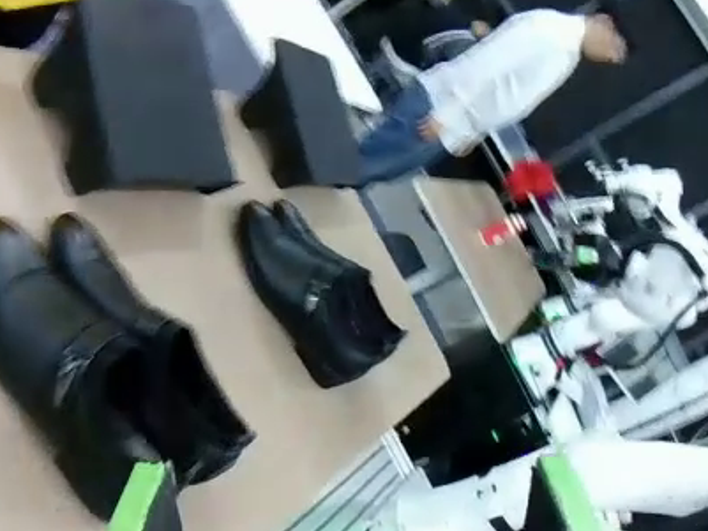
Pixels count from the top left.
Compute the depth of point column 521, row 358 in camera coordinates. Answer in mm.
Point column 521, row 358 appears at a camera distance of 2062 millimeters.
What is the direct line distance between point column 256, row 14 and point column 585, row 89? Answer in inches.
The straight-line distance between point column 256, row 14 and point column 585, row 89 is 140.1 inches.
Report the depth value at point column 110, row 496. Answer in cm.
In this image, the depth of point column 110, row 496 is roughly 43.5 centimeters.
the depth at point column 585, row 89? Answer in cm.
The range from the camera to point column 585, row 89 is 427.4 centimeters.
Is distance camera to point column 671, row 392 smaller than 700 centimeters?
Yep
